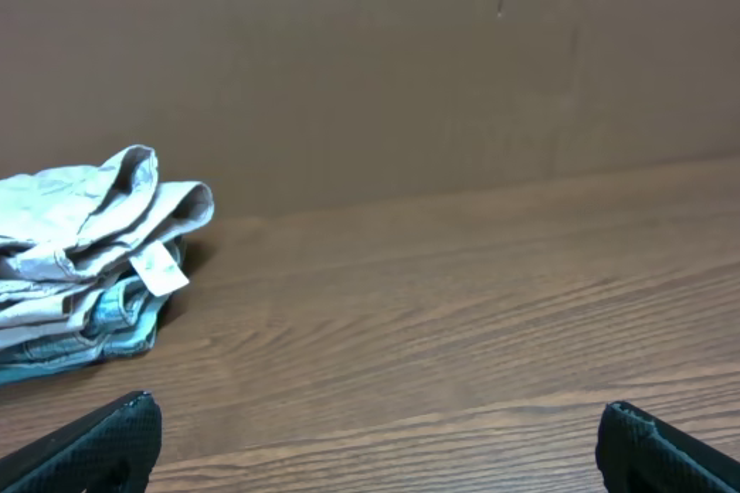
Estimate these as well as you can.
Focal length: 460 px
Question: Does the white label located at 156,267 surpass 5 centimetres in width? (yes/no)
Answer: No.

